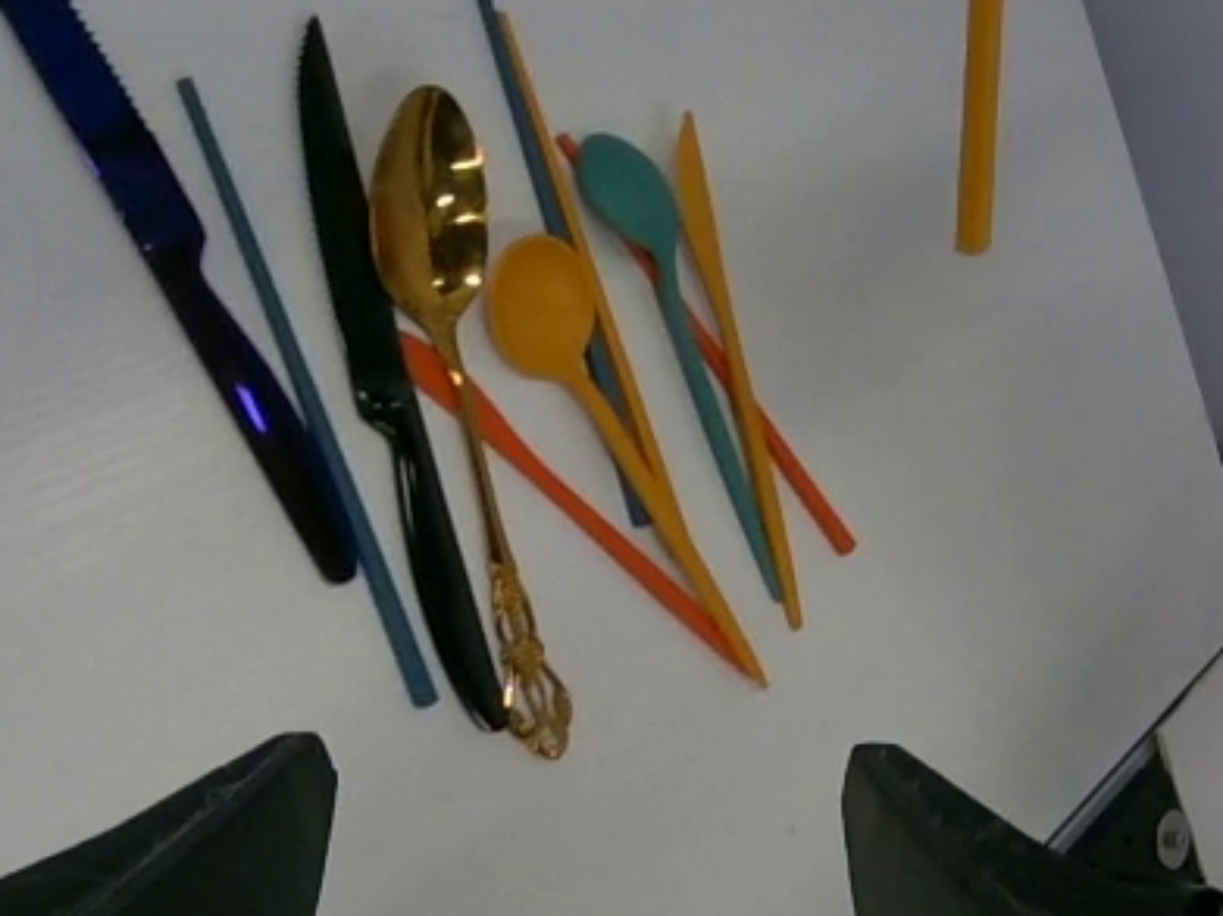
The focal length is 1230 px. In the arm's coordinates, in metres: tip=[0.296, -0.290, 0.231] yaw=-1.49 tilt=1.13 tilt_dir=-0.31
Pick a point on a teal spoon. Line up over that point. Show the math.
Teal spoon: pixel (630, 189)
Going straight down, the gripper lands at: (98, 760)
Error right in the picture ≈ 0.154 m
Error up in the picture ≈ 0.191 m
Picture right, in the arm's axes = (cos(yaw), sin(yaw)) = (cos(-1.49), sin(-1.49)) = (0.081, -0.997)
Picture up, in the arm's axes = (-sin(yaw), cos(yaw)) = (0.997, 0.081)
Move = error right × picture right + error up × picture up = 0.154 × (0.081, -0.997) + 0.191 × (0.997, 0.081) = (0.203, -0.138) m
Goal = tip + move = (0.296, -0.290) + (0.203, -0.138) = (0.499, -0.428) m
Length of the move = √(0.203² + (-0.138)²) = 0.245 m
Lined up already (within 0.02 m)? 0.245 ≥ 0.02, so no
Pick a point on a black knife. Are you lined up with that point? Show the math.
Black knife: pixel (380, 389)
Going straight down, the gripper lands at: (98, 760)
Error right in the picture ≈ 0.070 m
Error up in the picture ≈ 0.109 m
Picture right, in the arm's axes = (cos(yaw), sin(yaw)) = (cos(-1.49), sin(-1.49)) = (0.081, -0.997)
Picture up, in the arm's axes = (-sin(yaw), cos(yaw)) = (0.997, 0.081)
Move = error right × picture right + error up × picture up = 0.070 × (0.081, -0.997) + 0.109 × (0.997, 0.081) = (0.114, -0.061) m
Goal = tip + move = (0.296, -0.290) + (0.114, -0.061) = (0.410, -0.351) m
Length of the move = √(0.114² + (-0.061)²) = 0.129 m
Lined up (within 0.02 m)? 0.129 ≥ 0.02, so no
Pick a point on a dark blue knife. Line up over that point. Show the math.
Dark blue knife: pixel (145, 201)
Going straight down, the gripper lands at: (98, 760)
Error right in the picture ≈ 0.002 m
Error up in the picture ≈ 0.146 m
Picture right, in the arm's axes = (cos(yaw), sin(yaw)) = (cos(-1.49), sin(-1.49)) = (0.081, -0.997)
Picture up, in the arm's axes = (-sin(yaw), cos(yaw)) = (0.997, 0.081)
Move = error right × picture right + error up × picture up = 0.002 × (0.081, -0.997) + 0.146 × (0.997, 0.081) = (0.146, 0.010) m
Goal = tip + move = (0.296, -0.290) + (0.146, 0.010) = (0.442, -0.280) m
Length of the move = √(0.146² + 0.010²) = 0.146 m
Lined up already (within 0.02 m)? 0.146 ≥ 0.02, so no
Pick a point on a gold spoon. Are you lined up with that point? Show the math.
Gold spoon: pixel (433, 201)
Going straight down, the gripper lands at: (98, 760)
Error right in the picture ≈ 0.073 m
Error up in the picture ≈ 0.159 m
Picture right, in the arm's axes = (cos(yaw), sin(yaw)) = (cos(-1.49), sin(-1.49)) = (0.081, -0.997)
Picture up, in the arm's axes = (-sin(yaw), cos(yaw)) = (0.997, 0.081)
Move = error right × picture right + error up × picture up = 0.073 × (0.081, -0.997) + 0.159 × (0.997, 0.081) = (0.164, -0.060) m
Goal = tip + move = (0.296, -0.290) + (0.164, -0.060) = (0.460, -0.350) m
Length of the move = √(0.164² + (-0.060)²) = 0.175 m
Lined up (within 0.02 m)? 0.175 ≥ 0.02, so no
